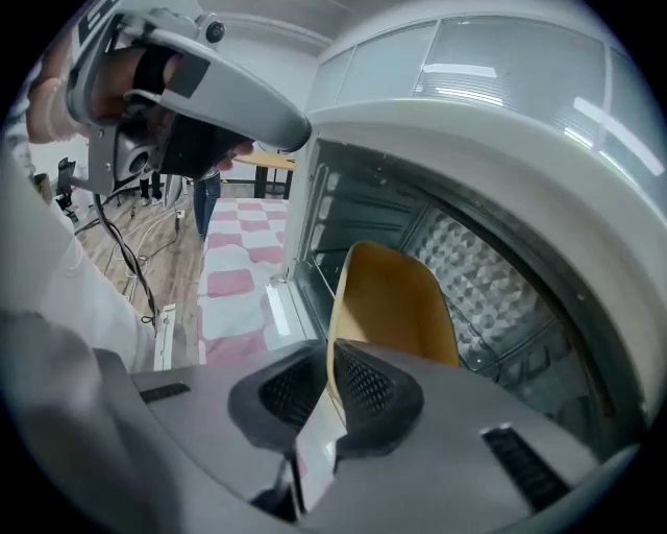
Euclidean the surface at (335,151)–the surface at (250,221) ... 0.356m.
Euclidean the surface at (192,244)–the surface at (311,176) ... 1.638m.
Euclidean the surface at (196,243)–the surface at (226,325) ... 1.534m.
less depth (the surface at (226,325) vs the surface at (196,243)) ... The surface at (226,325).
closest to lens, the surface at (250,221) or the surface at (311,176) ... The surface at (311,176).
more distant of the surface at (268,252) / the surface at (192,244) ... The surface at (192,244).
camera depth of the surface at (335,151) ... 0.152m.
